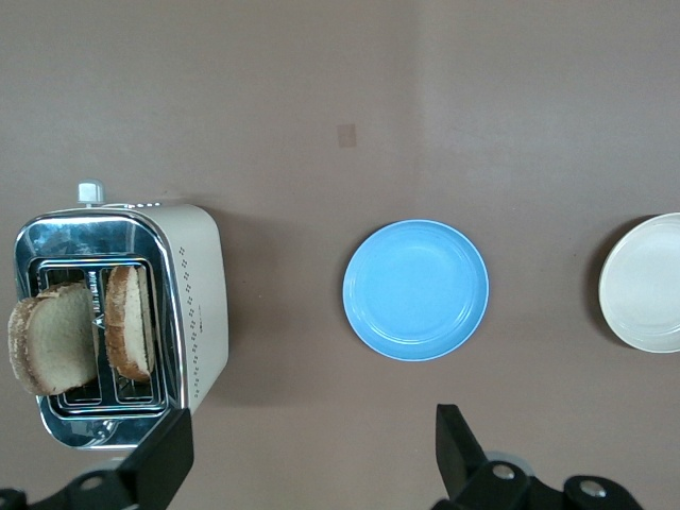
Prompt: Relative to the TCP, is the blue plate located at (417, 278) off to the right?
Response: yes

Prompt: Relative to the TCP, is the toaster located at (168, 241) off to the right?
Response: no

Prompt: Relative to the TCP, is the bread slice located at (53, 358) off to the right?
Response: no

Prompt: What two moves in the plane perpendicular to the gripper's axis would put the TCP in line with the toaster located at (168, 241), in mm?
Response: Move the gripper 160 mm left and 59 mm up.

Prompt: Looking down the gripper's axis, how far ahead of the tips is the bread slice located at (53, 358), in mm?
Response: Estimated 209 mm.

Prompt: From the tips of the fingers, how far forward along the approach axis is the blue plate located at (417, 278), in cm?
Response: Close to 40.8 cm.

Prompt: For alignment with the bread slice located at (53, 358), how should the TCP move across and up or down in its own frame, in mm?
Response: Move 258 mm left and 48 mm down.

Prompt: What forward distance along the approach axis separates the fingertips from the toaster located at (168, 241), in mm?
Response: About 241 mm.

